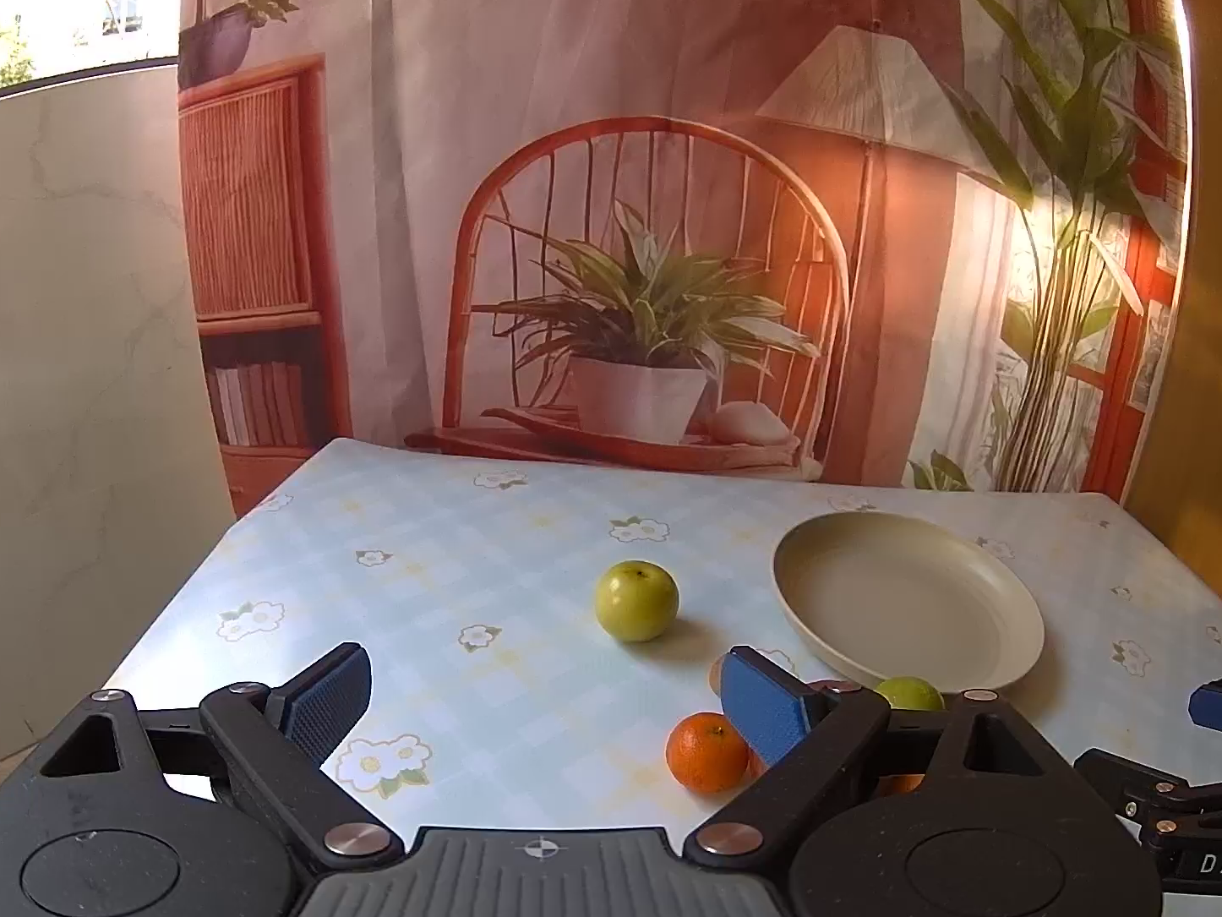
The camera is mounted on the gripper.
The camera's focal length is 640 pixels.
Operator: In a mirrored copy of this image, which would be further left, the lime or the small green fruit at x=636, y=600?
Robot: The lime.
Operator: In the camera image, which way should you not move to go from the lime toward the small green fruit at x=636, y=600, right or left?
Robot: Right.
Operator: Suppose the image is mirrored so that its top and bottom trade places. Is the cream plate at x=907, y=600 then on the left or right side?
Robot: Right.
